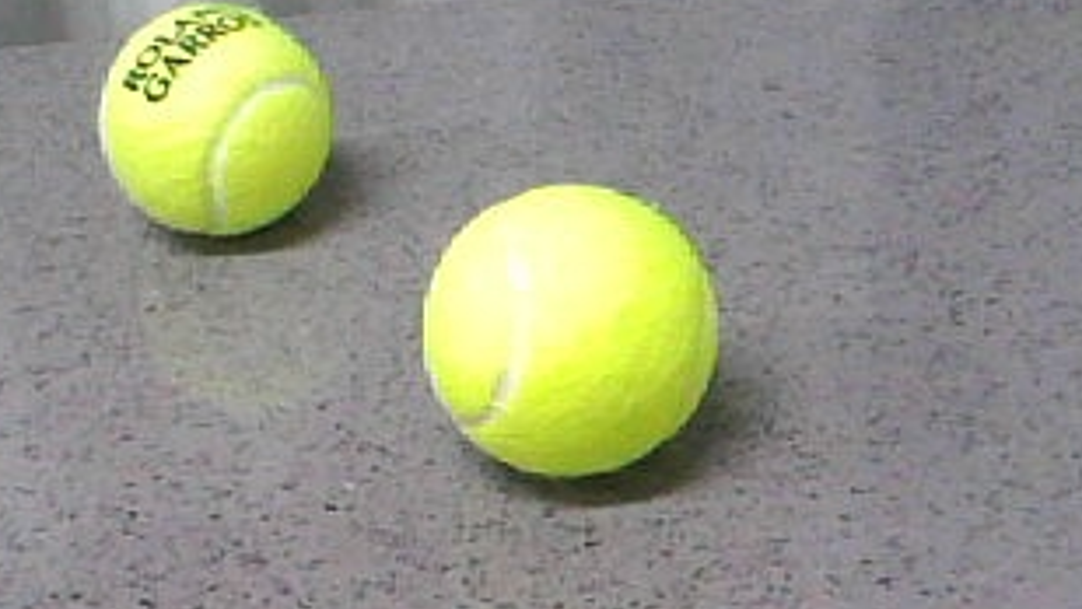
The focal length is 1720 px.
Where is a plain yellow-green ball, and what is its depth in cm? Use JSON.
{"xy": [572, 302], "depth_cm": 36.8}
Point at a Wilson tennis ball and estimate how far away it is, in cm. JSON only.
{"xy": [211, 99], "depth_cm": 47.7}
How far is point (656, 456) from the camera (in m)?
0.405
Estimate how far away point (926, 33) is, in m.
0.581
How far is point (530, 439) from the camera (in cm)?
37.7
